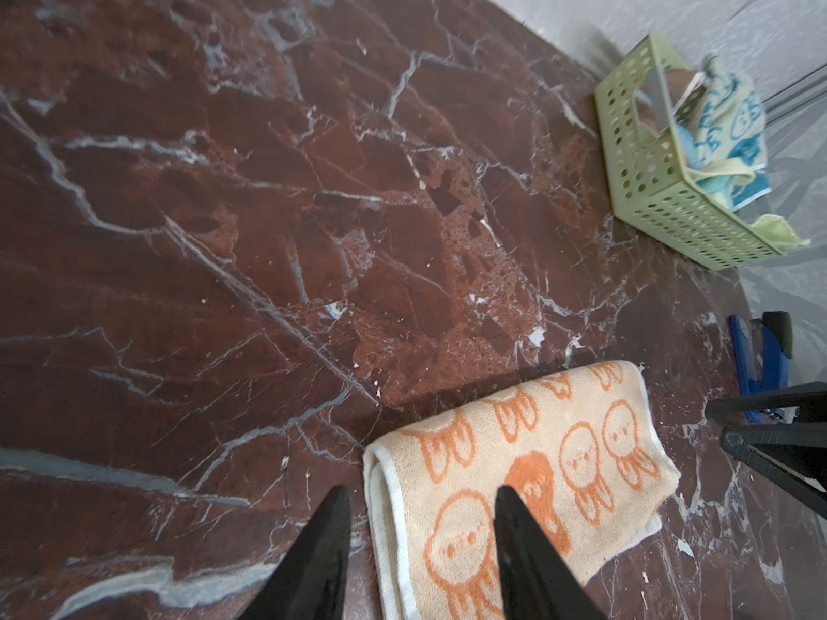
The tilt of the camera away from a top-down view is 34 degrees.
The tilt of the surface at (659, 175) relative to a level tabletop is 80 degrees.
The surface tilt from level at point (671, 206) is 86 degrees.
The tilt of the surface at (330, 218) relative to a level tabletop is 0 degrees.
